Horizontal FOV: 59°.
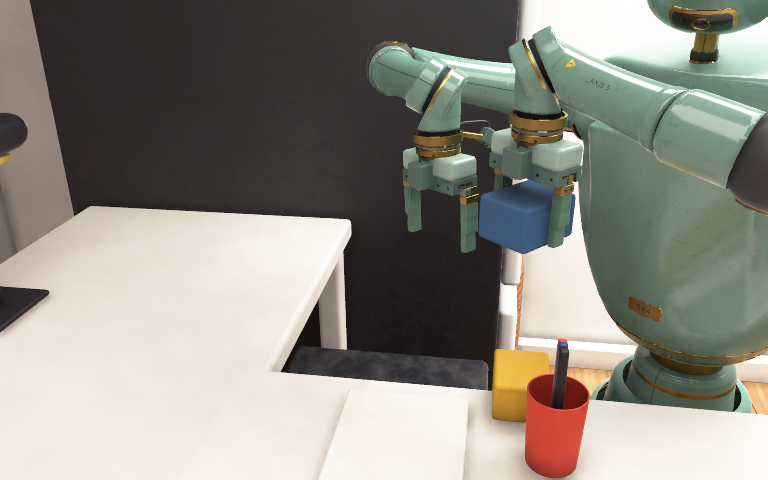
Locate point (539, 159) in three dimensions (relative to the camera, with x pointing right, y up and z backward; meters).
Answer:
(0.188, 0.097, -0.827)

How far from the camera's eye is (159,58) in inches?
63.67

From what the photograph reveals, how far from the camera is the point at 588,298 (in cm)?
231.9

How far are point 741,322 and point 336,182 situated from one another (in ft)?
3.162

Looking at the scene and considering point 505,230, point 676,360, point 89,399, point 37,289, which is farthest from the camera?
point 37,289

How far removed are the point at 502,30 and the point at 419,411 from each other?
87.9cm

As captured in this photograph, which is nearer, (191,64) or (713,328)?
(713,328)

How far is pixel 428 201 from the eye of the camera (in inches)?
65.04

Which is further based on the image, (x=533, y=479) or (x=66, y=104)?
(x=66, y=104)

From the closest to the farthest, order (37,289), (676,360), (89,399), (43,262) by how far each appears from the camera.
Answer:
1. (89,399)
2. (676,360)
3. (37,289)
4. (43,262)

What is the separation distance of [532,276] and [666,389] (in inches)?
44.78

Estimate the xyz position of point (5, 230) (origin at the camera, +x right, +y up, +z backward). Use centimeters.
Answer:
(-141.5, 3.6, -255.6)

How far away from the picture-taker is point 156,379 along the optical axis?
1068 millimetres

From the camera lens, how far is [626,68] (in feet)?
3.364

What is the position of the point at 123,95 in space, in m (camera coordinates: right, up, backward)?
(-0.636, 0.353, -1.670)

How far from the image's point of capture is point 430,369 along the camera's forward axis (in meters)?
1.554

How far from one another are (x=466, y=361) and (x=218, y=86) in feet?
2.857

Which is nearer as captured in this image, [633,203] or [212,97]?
[633,203]

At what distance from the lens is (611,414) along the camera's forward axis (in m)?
0.979

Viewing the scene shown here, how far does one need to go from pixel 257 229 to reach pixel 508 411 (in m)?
0.857

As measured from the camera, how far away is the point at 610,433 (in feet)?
3.089

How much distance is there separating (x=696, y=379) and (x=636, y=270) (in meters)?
0.248

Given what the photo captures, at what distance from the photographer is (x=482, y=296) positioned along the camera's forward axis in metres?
1.731
